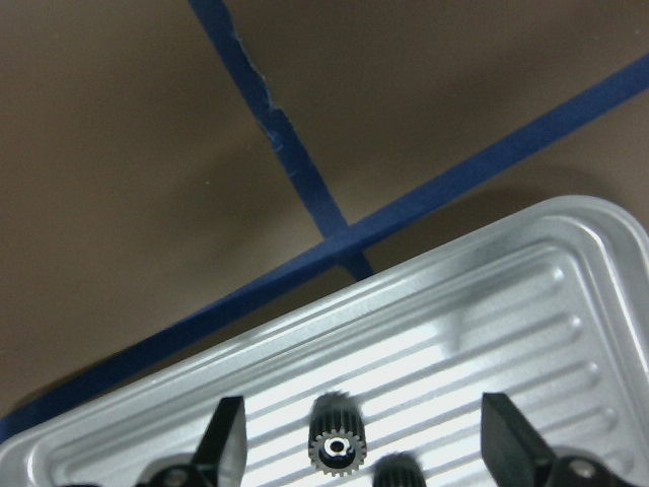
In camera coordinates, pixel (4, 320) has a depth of 18 cm.
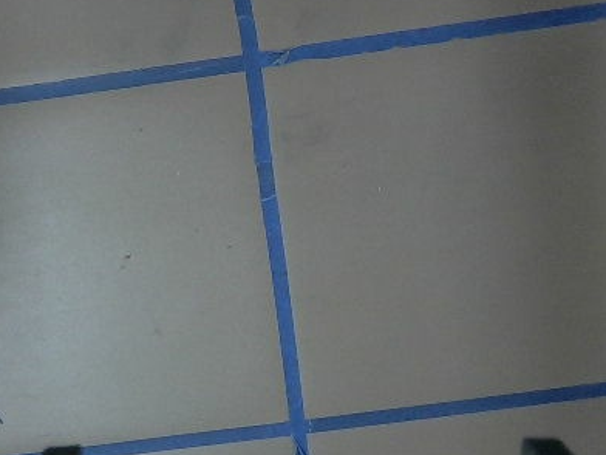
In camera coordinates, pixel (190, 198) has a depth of 45 cm.
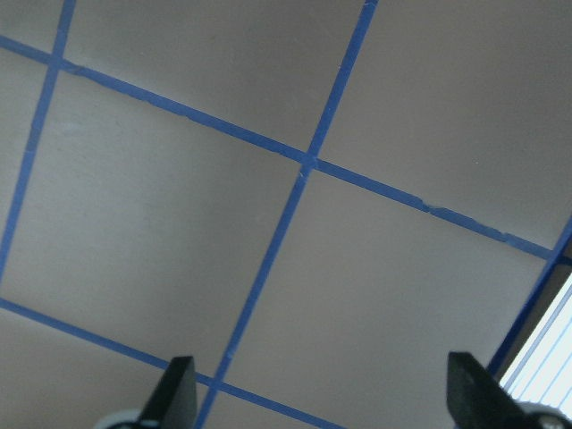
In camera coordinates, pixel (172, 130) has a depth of 37 cm.
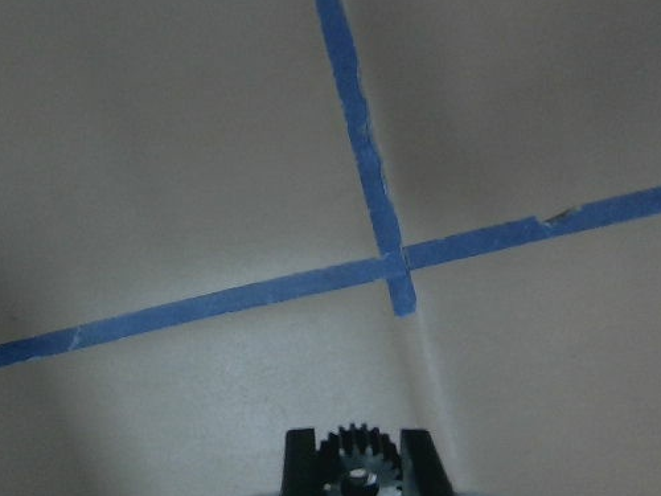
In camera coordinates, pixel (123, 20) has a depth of 23 cm.
